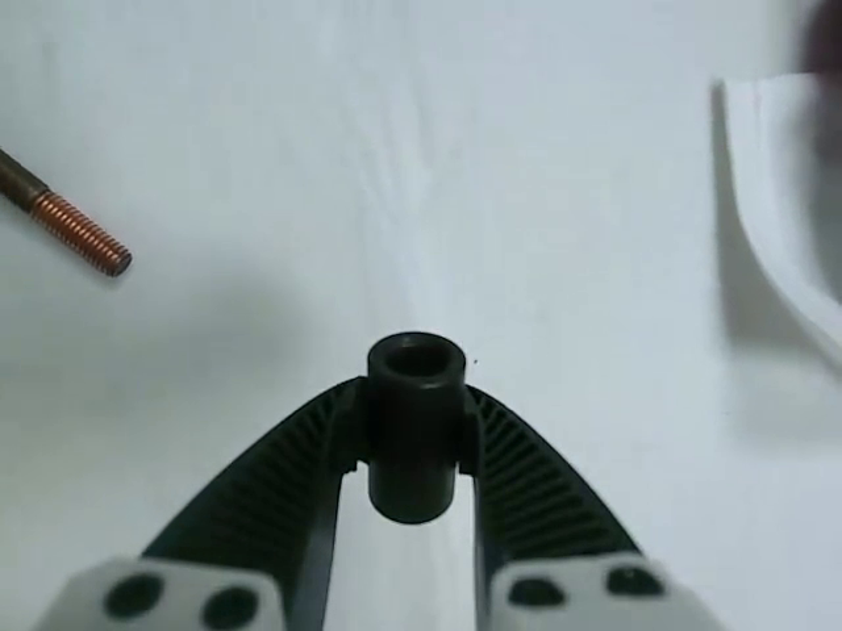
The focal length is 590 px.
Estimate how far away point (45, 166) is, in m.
0.173
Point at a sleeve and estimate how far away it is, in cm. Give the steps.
Location: (416, 441)
Edges: (417, 524), (419, 333)
Apparent span = √((419 − 417)² + (524 − 333)²) = 191 px
Real span ≈ 4.1 cm
Depth = focal length × real span ÷ apparent span = 590 × 4.1 ÷ 191 = 12.7 cm
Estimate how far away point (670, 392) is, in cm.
19.7
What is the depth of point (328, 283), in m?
0.183
